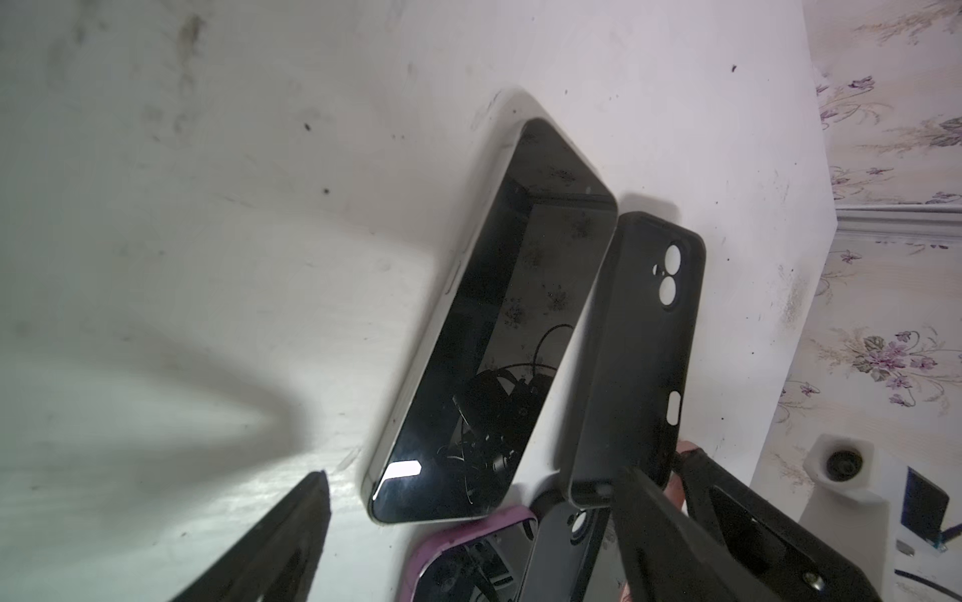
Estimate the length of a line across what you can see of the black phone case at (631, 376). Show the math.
Actual size ≈ 15.9 cm
Edges: (606, 505), (663, 220)
Size in pixels = √((663 - 606)² + (505 - 220)²) = 291 px
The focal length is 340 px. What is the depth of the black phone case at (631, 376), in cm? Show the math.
Distance from the camera = focal length × actual size / size in pixels = 340 × 15.9 / 291 = 18.6 cm
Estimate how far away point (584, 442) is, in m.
0.186
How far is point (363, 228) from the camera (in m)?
0.101
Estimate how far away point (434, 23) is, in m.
0.101
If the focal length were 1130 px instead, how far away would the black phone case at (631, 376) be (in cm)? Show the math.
Distance from the camera = focal length × actual size / size in pixels = 1130 × 15.9 / 291 = 61.7 cm
